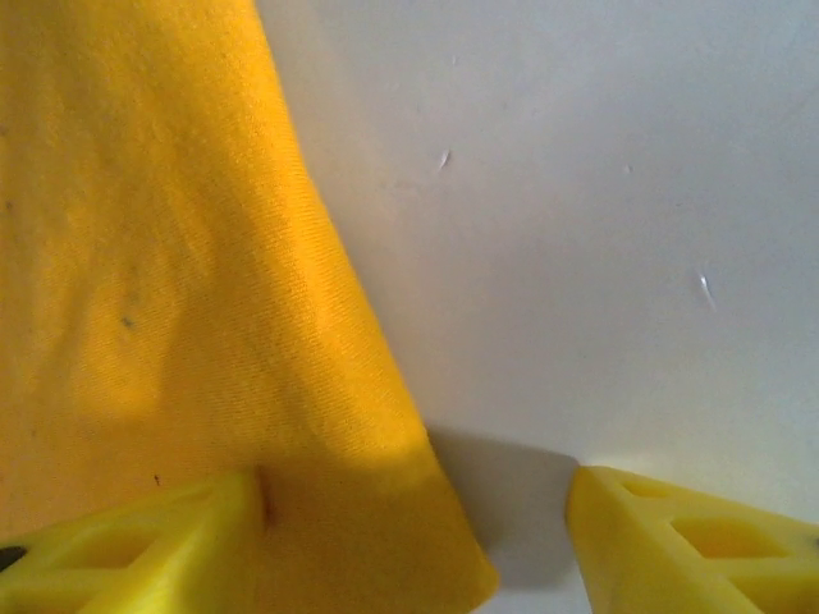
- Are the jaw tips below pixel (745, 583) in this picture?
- No.
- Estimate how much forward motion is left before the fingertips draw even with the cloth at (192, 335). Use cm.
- 1.5cm.
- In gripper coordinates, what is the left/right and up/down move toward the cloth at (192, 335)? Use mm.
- Left by 44mm, up by 25mm.
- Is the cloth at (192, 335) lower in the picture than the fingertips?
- No.
